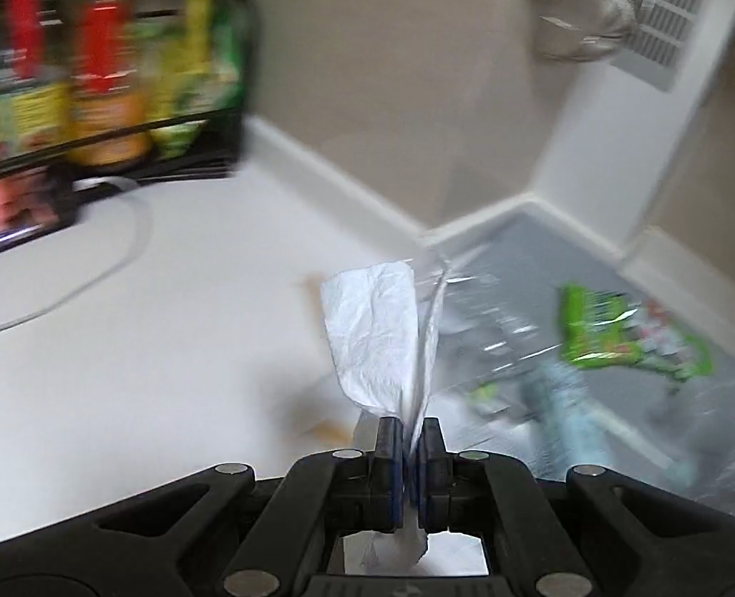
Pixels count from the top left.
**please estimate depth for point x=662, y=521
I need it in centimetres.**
About 7.0 centimetres

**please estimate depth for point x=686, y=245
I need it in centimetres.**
About 68.6 centimetres

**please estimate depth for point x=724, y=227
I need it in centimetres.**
About 64.3 centimetres

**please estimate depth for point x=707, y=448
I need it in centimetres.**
About 45.3 centimetres

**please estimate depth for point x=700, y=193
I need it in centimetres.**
About 64.5 centimetres

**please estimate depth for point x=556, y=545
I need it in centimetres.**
About 6.6 centimetres

